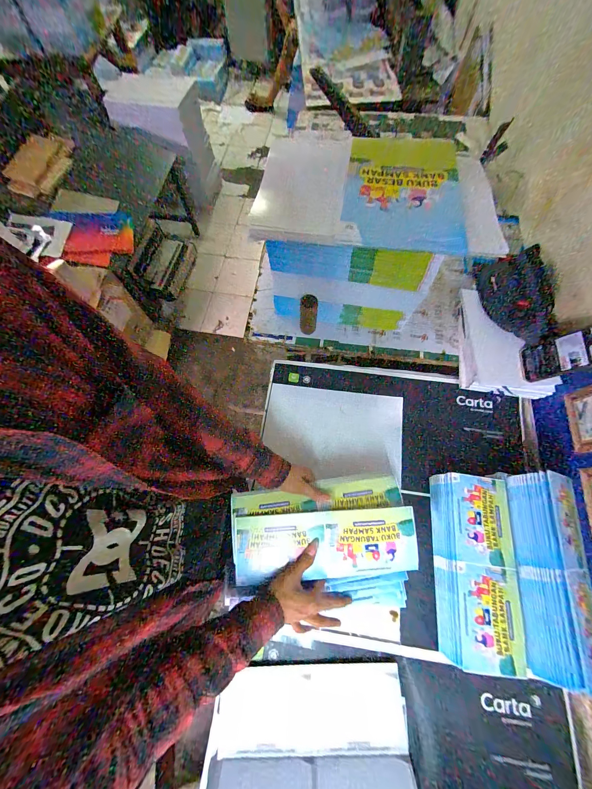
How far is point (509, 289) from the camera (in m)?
0.622
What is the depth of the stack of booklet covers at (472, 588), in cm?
53.0
